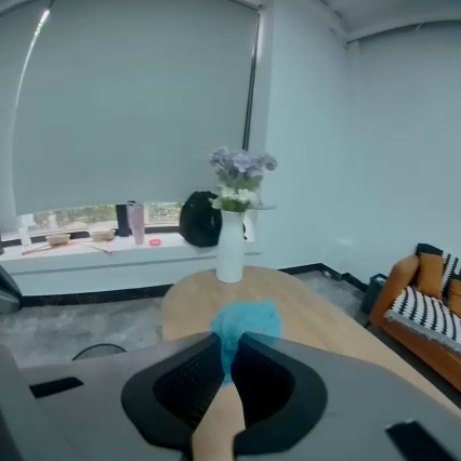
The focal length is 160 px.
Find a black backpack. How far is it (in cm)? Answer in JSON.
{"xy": [199, 221], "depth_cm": 95.8}
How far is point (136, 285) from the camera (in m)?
1.001
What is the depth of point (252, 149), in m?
1.105
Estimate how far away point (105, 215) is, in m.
1.012
